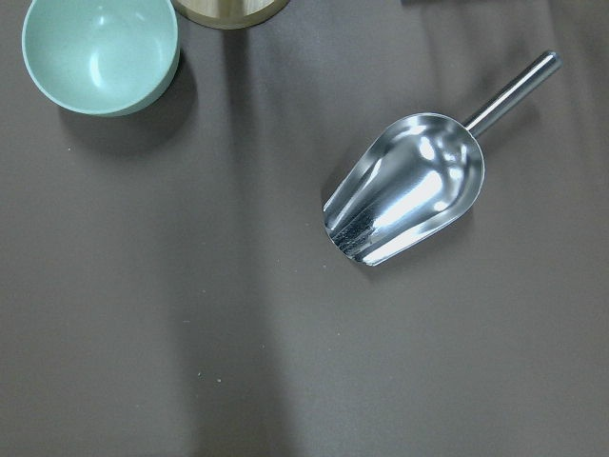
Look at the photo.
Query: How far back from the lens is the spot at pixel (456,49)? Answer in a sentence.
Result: The distance between the lens and the spot at pixel (456,49) is 41.7 centimeters.
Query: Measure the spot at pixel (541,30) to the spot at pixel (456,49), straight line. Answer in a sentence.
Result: Going straight from the spot at pixel (541,30) to the spot at pixel (456,49) covers 8.3 centimeters.
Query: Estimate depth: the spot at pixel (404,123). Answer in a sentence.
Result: The spot at pixel (404,123) has a depth from the camera of 37.8 centimeters.
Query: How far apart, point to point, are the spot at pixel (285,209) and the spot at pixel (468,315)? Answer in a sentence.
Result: The spot at pixel (285,209) and the spot at pixel (468,315) are 19.4 centimeters apart.
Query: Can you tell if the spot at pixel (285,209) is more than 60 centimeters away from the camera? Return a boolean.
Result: false
